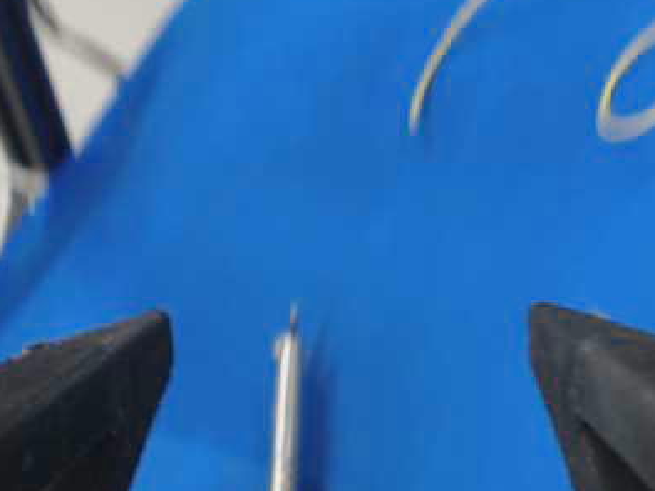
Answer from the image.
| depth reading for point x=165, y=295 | 420 millimetres |
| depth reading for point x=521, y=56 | 504 millimetres |
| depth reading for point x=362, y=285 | 419 millimetres |
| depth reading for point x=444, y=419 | 376 millimetres |
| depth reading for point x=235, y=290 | 421 millimetres |
